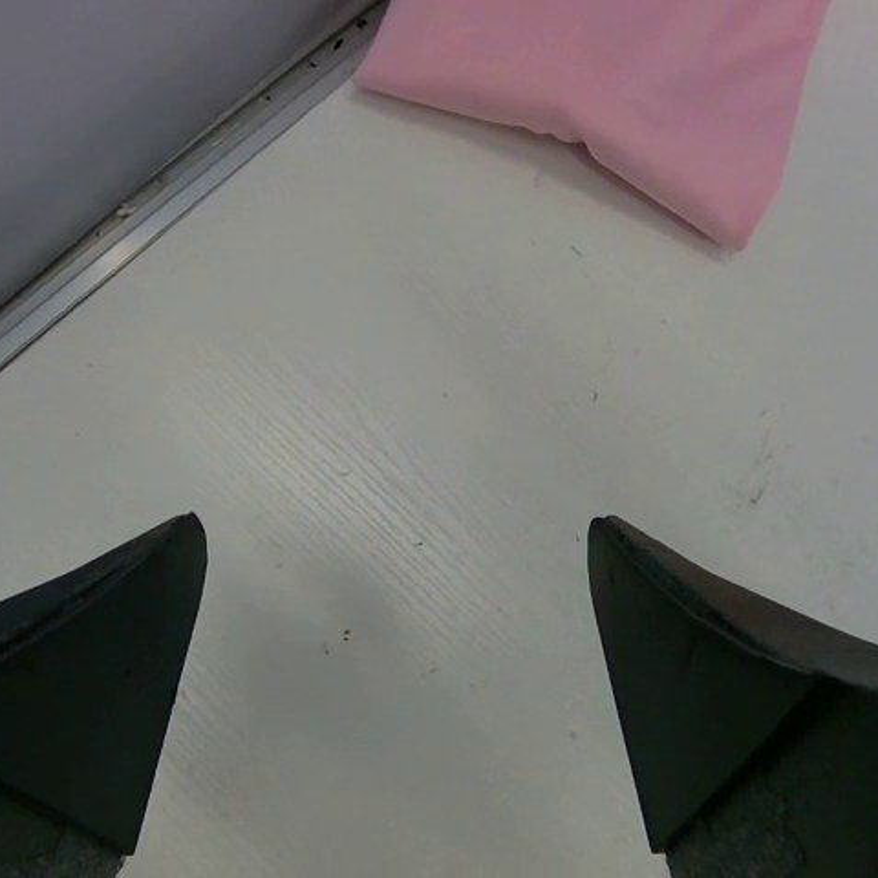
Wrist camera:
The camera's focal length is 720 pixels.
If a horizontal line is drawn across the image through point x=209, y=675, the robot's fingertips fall above it.
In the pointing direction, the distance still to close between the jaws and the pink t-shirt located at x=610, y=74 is 269 mm.
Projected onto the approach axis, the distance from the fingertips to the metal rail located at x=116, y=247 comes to 193 mm.
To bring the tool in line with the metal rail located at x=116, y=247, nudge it left.
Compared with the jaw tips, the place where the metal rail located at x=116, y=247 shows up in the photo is higher.
